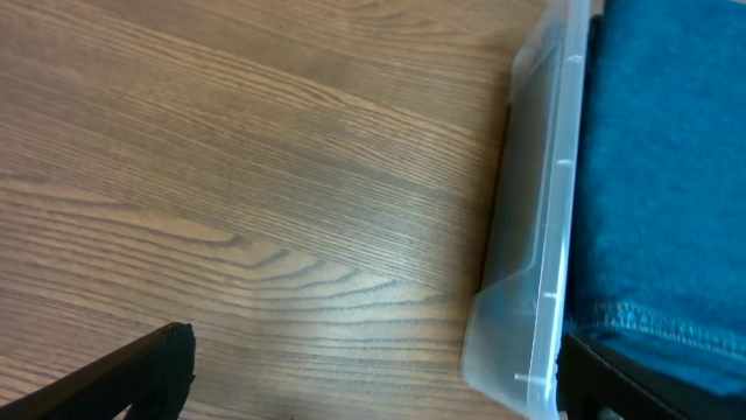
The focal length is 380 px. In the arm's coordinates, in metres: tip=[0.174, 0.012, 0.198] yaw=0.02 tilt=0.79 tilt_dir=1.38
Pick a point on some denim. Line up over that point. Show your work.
Denim: at (656, 292)
Spot straight below the gripper: (317, 336)
Gap right in the image ~ 0.176 m
Gap up in the image ~ 0.024 m
Image right, in the arm's axes = (cos(yaw), sin(yaw)) = (cos(0.02), sin(0.02)) = (1.000, 0.020)
Image up, in the arm's axes = (-sin(yaw), cos(yaw)) = (-0.020, 1.000)
Move = gap right * image right + gap up * image up = 0.176 * (1.000, 0.020) + 0.024 * (-0.020, 1.000) = (0.176, 0.028) m
Target = tip + move = (0.174, 0.012) + (0.176, 0.028) = (0.350, 0.040) m
Distance to move = sqrt(0.176**2 + 0.028**2) = 0.178 m
Already lined up (within 0.02 m)? 0.178 >= 0.02, so no
